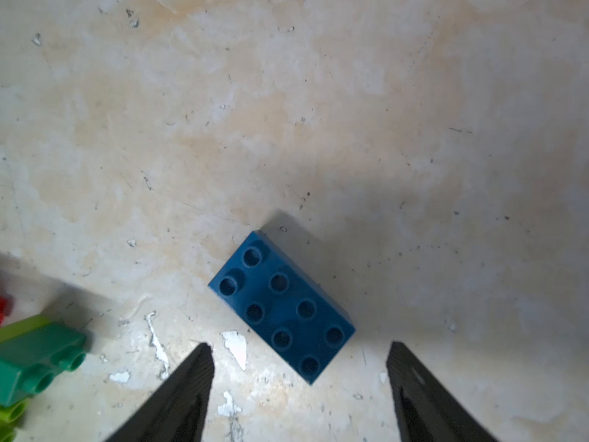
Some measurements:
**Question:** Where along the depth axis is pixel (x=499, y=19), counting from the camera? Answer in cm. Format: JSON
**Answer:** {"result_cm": 13.2}

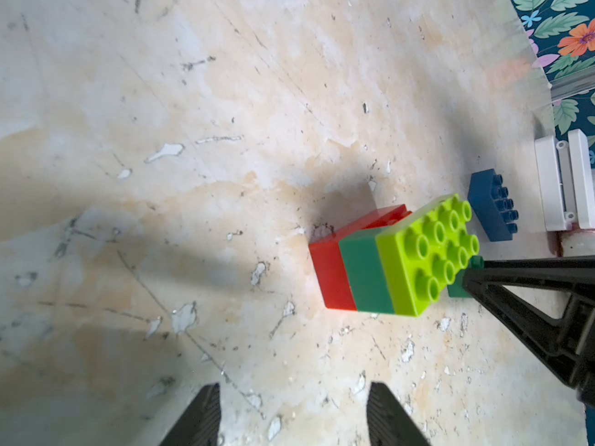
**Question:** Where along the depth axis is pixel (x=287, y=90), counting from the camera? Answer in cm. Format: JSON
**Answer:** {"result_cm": 15.3}

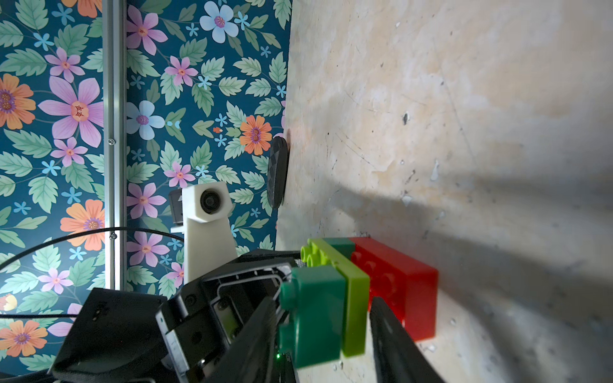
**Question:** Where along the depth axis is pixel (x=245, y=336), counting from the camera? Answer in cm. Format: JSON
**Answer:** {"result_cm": 7.0}

